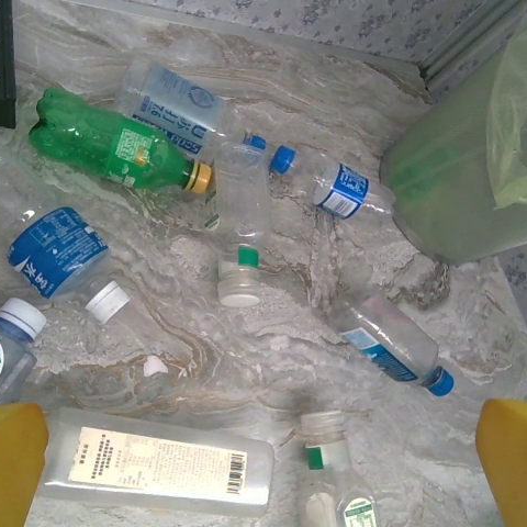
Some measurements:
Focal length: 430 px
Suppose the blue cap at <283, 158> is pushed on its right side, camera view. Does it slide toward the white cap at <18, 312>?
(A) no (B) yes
B
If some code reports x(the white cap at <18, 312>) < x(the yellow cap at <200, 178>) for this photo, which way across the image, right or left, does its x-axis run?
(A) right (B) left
A
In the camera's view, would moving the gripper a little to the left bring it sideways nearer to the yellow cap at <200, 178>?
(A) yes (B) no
A
